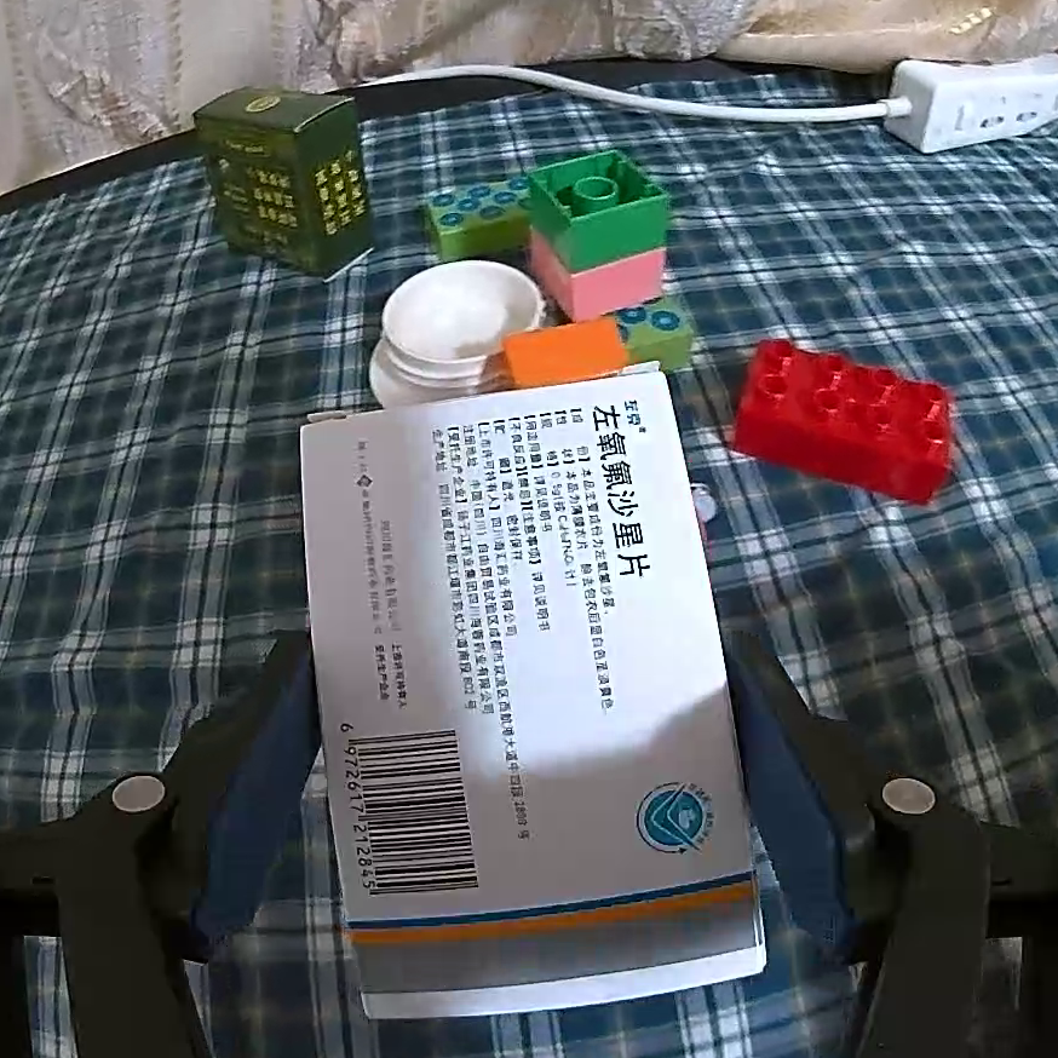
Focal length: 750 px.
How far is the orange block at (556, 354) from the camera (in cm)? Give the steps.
Actual size ≈ 3.2 cm
Edge pixels: (507, 364), (622, 343)
Size in the image = √((622 − 507)² + (364 − 343)²) = 117 px
Distance = focal length × actual size ÷ size in the image = 750 × 3.2 ÷ 117 = 20.5 cm
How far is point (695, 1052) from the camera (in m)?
0.11
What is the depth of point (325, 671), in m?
0.11
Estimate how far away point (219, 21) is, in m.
0.34
